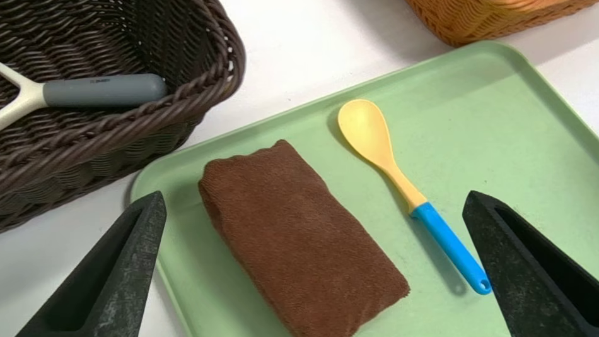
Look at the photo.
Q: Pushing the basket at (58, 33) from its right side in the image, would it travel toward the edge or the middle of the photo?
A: the edge
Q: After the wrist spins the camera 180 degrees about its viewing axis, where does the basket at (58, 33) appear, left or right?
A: right
